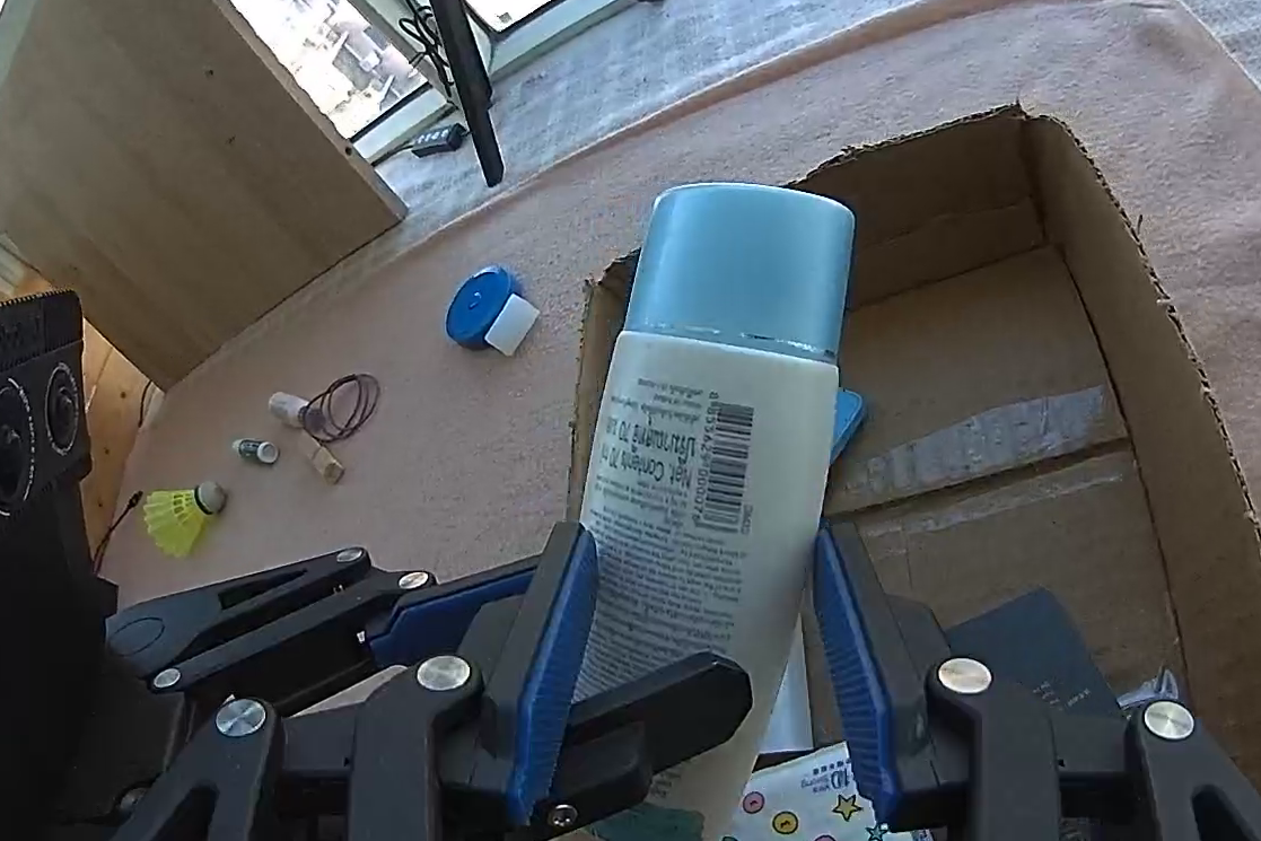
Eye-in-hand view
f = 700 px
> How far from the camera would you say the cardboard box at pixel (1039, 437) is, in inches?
7.8 in
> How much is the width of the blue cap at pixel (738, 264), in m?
0.038 m
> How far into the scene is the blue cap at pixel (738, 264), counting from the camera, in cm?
11.7 cm
